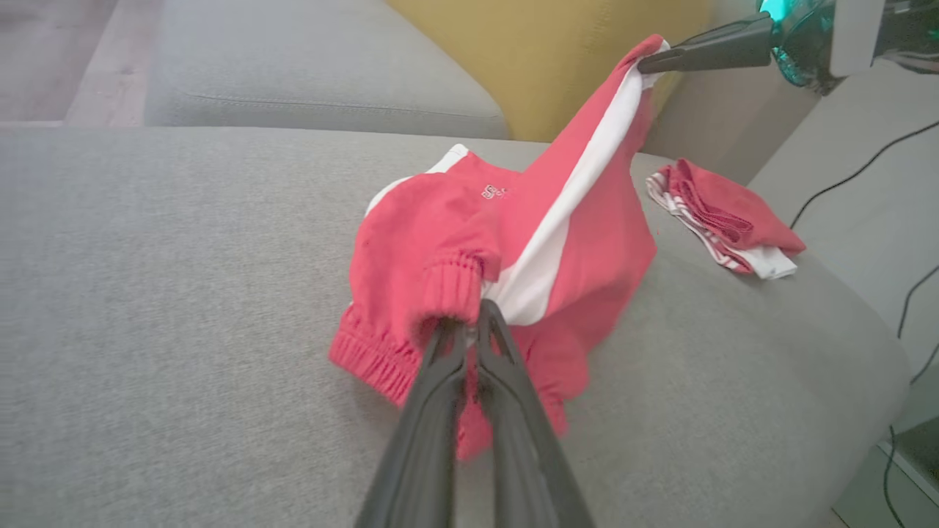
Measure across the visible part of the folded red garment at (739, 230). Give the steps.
Real size ≈ 18.2 cm
Edge pixels: (672, 165), (785, 275)
Size in pixels = √((785 - 672)² + (275 - 165)²) = 158 px
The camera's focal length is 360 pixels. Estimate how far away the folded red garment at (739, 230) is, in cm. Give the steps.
Distance from the camera = focal length · real size / size in pixels = 360 · 18.2 / 158 = 41.5 cm
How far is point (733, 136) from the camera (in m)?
0.680
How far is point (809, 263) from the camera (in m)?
0.479
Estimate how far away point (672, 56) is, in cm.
23.9
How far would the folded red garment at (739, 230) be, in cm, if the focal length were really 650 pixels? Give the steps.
Distance from the camera = focal length · real size / size in pixels = 650 · 18.2 / 158 = 74.9 cm
